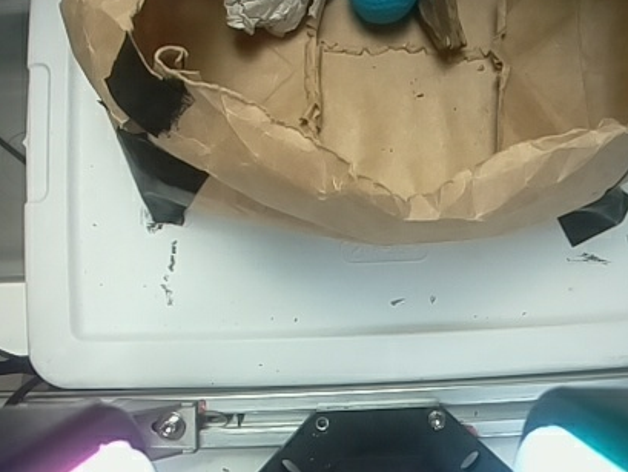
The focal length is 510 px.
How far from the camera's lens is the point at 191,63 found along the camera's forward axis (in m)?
0.300

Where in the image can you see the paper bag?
(389, 199)

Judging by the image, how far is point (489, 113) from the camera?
0.963 ft

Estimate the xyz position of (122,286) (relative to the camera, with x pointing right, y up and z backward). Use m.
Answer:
(-0.112, -0.029, -0.293)

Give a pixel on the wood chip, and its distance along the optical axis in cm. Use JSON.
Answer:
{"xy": [438, 11], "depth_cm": 28.4}

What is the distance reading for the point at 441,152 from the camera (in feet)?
0.959

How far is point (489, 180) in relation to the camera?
0.608 feet

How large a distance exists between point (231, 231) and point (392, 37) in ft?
0.484

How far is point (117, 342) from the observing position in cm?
29.0

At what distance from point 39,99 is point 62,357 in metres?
0.157

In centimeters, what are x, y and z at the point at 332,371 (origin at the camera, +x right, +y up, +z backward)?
(1.0, -7.6, -28.4)

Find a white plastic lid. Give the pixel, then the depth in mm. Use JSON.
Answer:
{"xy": [389, 299], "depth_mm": 288}

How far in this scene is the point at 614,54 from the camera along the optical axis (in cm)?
28.2

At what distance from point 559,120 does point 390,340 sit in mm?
160

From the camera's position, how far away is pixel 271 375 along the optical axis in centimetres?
28.5

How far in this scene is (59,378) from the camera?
0.946 ft

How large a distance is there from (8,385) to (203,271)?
14.3 cm
